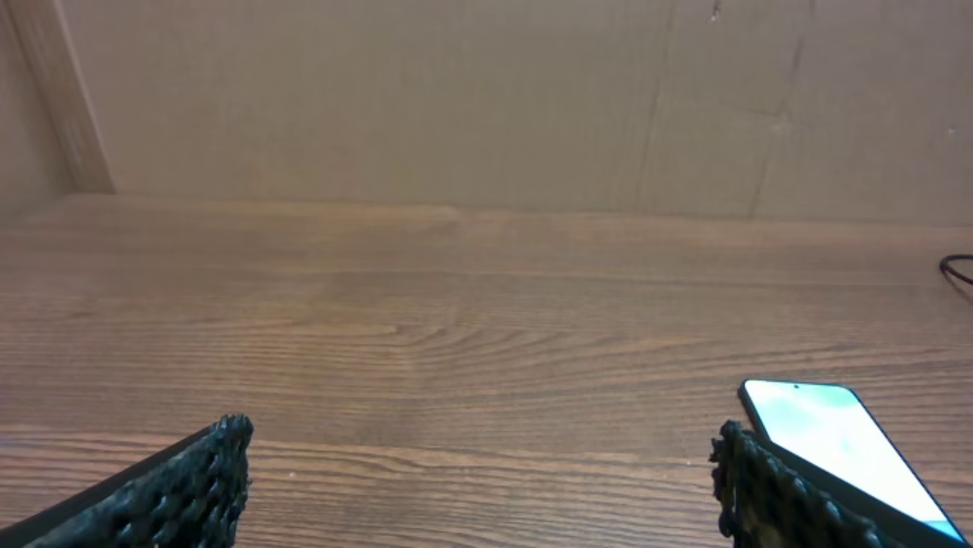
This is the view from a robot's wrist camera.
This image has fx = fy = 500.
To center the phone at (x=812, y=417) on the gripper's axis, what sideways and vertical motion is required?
right 0.211 metres and down 0.150 metres
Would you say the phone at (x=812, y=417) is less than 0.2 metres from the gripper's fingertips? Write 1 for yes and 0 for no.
0
